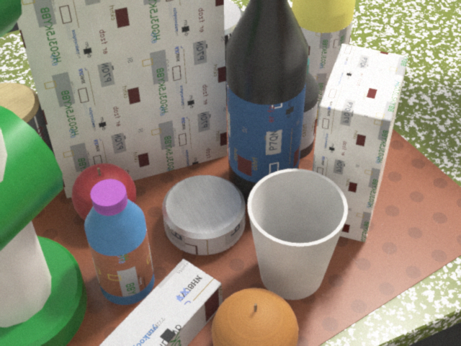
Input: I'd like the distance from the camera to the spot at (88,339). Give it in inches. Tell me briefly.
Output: Looks like 26.5 inches.
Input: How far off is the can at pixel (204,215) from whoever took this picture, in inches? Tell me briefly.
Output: Approximately 28.6 inches.
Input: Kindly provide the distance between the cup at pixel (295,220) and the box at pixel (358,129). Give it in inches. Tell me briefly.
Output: ~4.9 inches
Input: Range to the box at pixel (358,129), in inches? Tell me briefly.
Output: 24.9 inches, roughly.
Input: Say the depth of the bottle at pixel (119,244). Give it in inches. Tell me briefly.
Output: It's roughly 24.7 inches from the lens.
